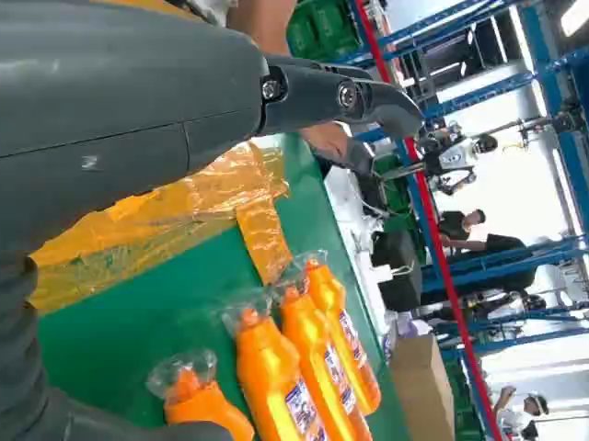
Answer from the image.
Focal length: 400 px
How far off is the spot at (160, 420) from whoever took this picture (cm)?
37.1
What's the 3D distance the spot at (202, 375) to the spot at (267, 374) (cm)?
11.6
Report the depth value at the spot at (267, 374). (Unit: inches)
18.2
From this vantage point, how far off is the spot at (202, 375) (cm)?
36.5
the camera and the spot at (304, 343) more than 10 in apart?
Yes.
